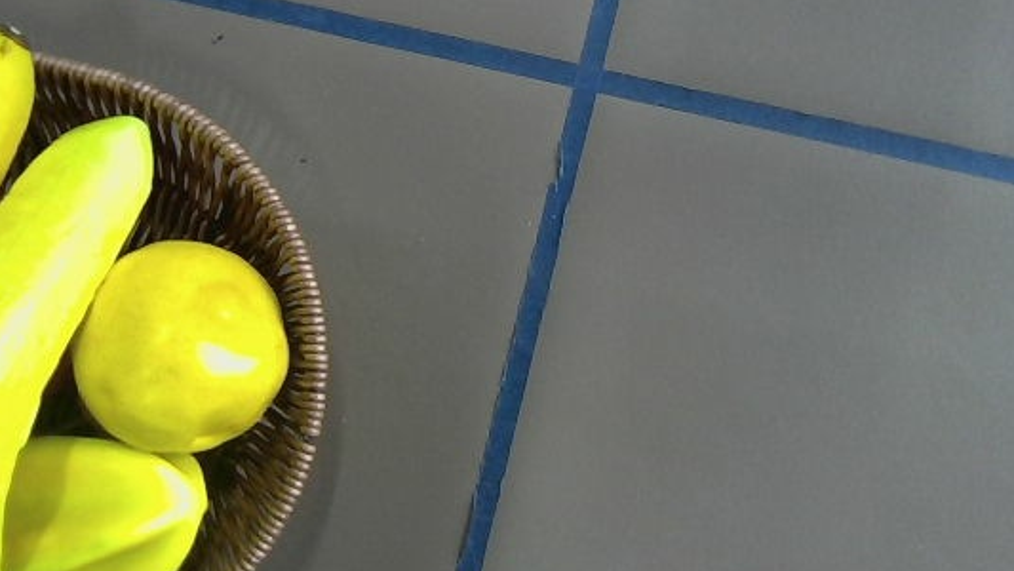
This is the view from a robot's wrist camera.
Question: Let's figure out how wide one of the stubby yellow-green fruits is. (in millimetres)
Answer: 68mm

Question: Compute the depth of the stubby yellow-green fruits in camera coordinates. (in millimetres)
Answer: 296mm

